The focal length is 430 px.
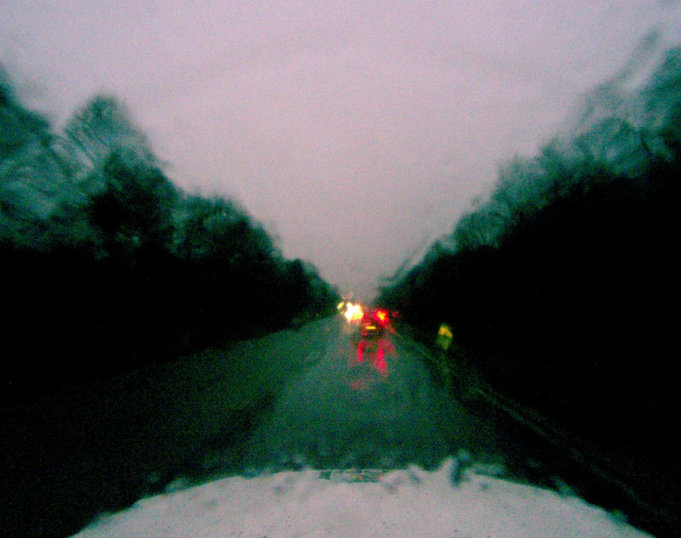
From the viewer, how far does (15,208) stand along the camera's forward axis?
521 inches

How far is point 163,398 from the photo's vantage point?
7.10 m

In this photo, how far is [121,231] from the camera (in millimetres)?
21888

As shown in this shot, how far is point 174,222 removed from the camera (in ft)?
87.3

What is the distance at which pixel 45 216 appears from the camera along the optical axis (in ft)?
51.6

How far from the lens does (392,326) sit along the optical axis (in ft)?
74.6

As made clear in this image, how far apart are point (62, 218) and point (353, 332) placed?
13660mm

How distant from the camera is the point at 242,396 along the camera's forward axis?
7.27 meters

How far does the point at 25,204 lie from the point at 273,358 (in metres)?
8.95

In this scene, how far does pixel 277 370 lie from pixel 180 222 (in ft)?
62.5

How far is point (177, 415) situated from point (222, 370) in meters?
4.58

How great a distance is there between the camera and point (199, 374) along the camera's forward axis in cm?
976

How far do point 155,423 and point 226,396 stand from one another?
1706 millimetres

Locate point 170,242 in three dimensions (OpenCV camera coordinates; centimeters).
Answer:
(-1001, -139, 2550)

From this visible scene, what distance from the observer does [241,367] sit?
10.9 meters

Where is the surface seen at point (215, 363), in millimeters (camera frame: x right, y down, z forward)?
(-3577, 2663, 11964)

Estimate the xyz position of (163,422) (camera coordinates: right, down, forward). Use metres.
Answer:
(-2.46, 2.11, 5.78)
